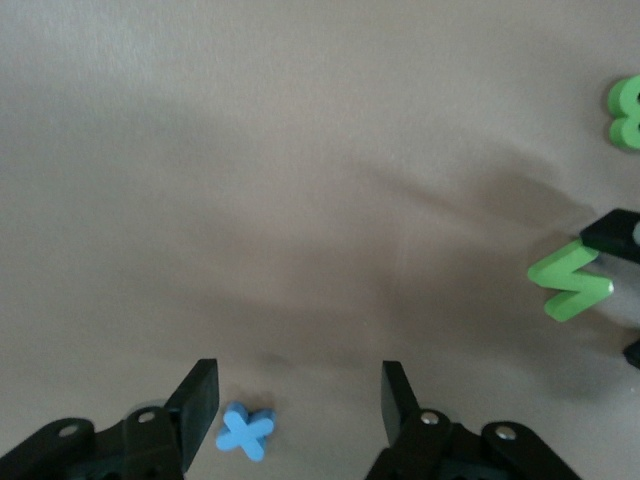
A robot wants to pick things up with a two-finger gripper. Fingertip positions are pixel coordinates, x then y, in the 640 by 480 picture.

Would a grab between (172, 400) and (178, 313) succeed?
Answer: No

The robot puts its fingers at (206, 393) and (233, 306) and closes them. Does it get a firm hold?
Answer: No

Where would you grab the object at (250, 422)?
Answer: [[198, 418], [291, 436]]

